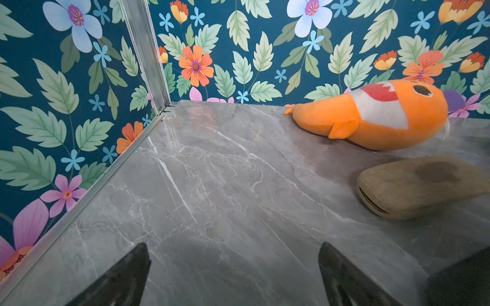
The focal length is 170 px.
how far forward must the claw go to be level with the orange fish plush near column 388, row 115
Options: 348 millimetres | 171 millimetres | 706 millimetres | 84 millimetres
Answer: 171 millimetres
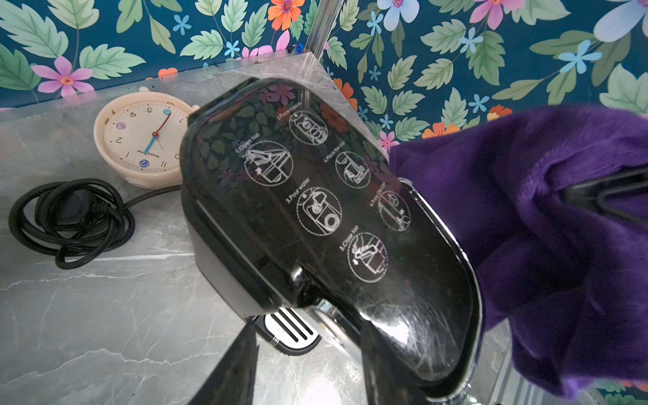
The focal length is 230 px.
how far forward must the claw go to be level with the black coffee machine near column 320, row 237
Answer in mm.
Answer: 26 millimetres
